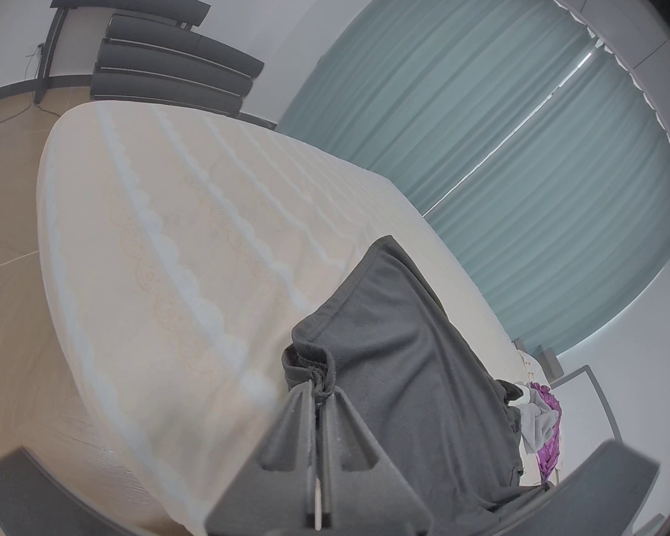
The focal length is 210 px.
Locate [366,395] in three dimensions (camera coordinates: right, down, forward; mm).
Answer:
(26, 98, 149)

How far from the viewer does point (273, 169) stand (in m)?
0.310

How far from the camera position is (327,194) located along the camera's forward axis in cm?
38.9

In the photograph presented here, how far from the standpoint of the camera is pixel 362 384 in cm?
15.4

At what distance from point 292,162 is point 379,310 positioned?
1.045 feet

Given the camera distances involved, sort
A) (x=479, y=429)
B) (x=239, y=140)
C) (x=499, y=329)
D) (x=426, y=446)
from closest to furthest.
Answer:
(x=426, y=446)
(x=479, y=429)
(x=239, y=140)
(x=499, y=329)

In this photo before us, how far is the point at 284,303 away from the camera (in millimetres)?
166

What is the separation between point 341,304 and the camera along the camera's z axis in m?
0.198

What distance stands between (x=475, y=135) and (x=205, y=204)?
179.8cm

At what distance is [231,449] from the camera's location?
0.082 m

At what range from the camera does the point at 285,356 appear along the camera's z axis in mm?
125

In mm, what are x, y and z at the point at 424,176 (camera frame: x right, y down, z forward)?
(685, -697, 1509)

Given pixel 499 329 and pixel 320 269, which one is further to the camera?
pixel 499 329

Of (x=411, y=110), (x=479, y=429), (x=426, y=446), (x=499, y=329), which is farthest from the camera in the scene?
(x=411, y=110)

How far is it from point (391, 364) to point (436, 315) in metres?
0.187

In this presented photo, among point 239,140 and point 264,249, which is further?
point 239,140

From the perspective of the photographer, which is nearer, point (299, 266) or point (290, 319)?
point (290, 319)

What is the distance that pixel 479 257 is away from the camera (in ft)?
4.818

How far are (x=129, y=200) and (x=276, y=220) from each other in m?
0.146

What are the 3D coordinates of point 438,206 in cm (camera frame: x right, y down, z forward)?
(78.7, -47.2, 152.1)

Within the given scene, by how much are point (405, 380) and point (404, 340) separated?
1.98 inches

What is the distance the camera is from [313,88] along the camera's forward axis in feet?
5.400

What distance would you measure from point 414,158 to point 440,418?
172.5cm
